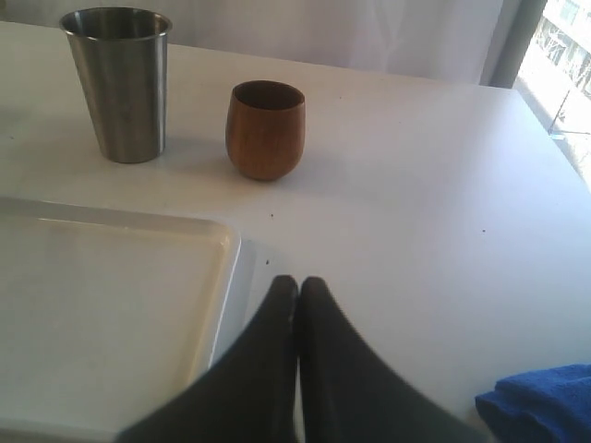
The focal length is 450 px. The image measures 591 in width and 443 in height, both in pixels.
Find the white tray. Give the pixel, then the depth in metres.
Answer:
(110, 315), 0.298 metres

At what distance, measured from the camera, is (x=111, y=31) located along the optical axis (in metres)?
0.41

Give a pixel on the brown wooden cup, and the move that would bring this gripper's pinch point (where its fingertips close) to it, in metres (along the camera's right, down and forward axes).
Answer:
(266, 129), offset (-0.026, -0.095, 0.275)

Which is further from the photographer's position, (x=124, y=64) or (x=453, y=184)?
(x=453, y=184)

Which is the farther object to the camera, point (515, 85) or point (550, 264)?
point (515, 85)

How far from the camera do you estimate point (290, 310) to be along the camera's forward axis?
97 mm

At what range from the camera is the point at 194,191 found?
0.42 m

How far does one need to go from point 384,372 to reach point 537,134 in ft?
1.96

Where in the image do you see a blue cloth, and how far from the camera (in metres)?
(540, 406), 0.240 metres

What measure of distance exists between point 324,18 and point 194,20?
8.27 inches

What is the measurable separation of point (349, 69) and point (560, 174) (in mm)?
352

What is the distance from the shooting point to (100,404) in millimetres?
250

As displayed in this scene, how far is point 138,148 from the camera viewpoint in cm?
43.7

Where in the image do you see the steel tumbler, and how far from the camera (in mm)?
[119,83], 383 mm

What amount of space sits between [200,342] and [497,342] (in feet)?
0.64

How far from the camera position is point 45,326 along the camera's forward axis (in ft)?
0.94

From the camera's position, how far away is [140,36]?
0.42 meters

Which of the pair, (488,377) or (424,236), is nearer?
(488,377)

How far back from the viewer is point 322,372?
7.5 cm

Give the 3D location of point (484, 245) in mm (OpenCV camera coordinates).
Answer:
(162, 39, 389)

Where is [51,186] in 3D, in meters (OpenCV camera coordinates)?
(-0.215, -0.011, 0.407)
